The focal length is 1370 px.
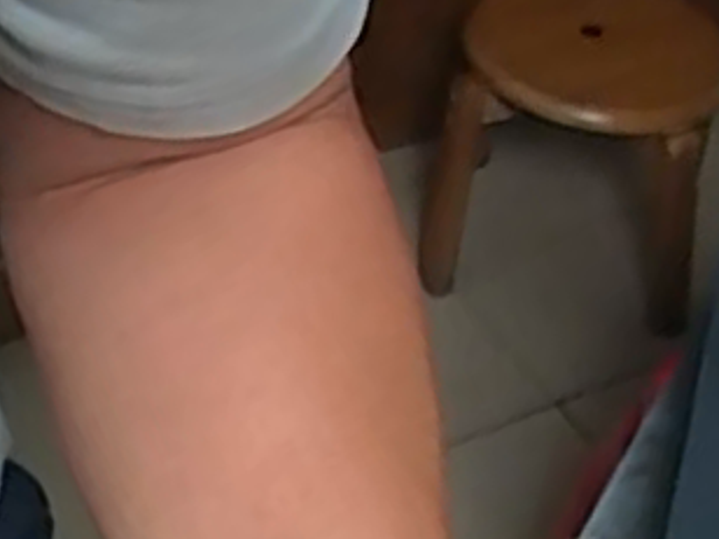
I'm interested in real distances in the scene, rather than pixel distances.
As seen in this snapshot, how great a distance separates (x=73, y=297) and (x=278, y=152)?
5.7 cm

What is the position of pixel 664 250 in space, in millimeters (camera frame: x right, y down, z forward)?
(305, -19, 1358)

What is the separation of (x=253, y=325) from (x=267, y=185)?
3.5 cm

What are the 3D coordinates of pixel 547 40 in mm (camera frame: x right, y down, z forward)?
(178, -217, 1281)

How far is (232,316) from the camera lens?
0.297 metres

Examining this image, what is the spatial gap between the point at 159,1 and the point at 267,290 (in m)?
0.070

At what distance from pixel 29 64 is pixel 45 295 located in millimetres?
63

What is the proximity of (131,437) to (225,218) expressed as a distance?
0.052 meters

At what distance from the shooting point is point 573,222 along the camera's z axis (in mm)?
1492

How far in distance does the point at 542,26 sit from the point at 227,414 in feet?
3.472

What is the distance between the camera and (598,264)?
4.729ft

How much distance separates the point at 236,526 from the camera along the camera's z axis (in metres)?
0.274

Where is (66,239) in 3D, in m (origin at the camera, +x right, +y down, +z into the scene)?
(-0.067, -0.007, 0.317)

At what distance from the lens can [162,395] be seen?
0.961 feet

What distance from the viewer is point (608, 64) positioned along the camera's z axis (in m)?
1.243

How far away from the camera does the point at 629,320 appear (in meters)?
1.378

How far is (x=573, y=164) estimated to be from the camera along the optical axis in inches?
59.72

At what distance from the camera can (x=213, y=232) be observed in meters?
0.306
